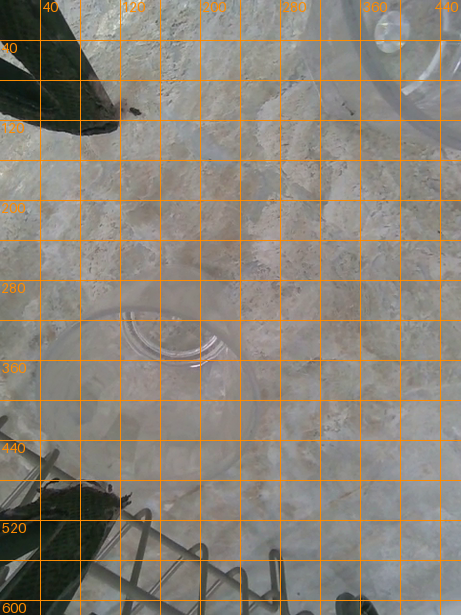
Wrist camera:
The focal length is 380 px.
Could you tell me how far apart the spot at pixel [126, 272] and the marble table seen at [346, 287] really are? ~11.0 cm
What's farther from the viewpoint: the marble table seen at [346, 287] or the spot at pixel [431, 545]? the spot at pixel [431, 545]
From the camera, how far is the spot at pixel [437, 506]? ~24.8 cm
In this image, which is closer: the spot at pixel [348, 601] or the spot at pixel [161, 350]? the spot at pixel [161, 350]
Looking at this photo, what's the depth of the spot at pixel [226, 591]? ~27.4 cm
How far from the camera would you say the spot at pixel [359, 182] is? ~16.9 cm
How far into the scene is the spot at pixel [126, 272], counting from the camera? ~18.6 cm
